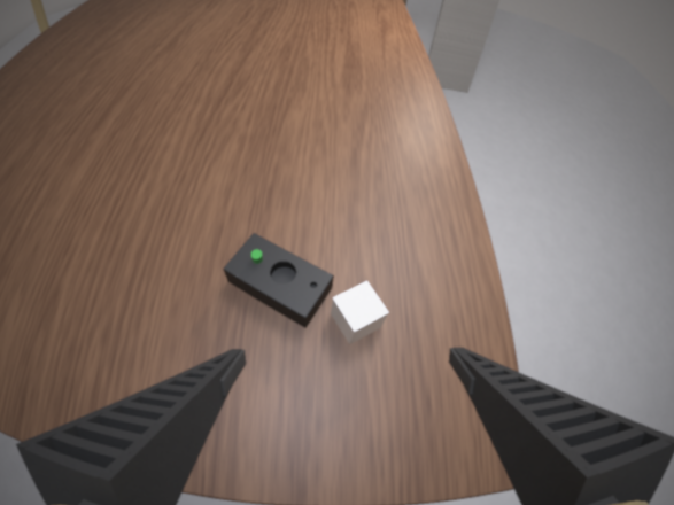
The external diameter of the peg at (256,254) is 0.8 cm.
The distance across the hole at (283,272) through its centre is 2.0 cm.
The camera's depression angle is 57 deg.
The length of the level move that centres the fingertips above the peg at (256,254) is 11.7 cm.
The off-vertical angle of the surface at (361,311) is 90 deg.
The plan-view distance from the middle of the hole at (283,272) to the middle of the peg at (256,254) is 2.3 cm.
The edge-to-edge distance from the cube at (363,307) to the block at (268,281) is 1.0 cm.
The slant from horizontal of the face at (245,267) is 0 deg.
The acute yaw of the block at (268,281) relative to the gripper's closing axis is 29 deg.
